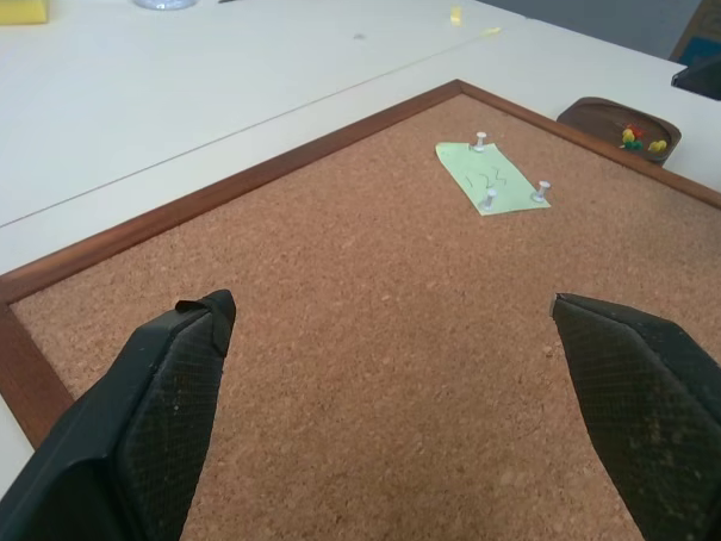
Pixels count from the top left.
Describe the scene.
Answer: A cork board with a brown wooden frame lies on a white table, with a small pale green note held on it by three white push pins. A small brown dish with colourful pins sits just beyond the frame. Two dark gripper fingers reach in from the lower left and right.
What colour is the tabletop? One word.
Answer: White
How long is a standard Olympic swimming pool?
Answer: A standard Olympic swimming pool is 50 metres long.
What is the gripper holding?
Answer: Nothing
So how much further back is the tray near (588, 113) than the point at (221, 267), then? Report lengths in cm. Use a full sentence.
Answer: Compared with the point at (221, 267), the tray near (588, 113) is farther from the lens by 17.4 centimeters.
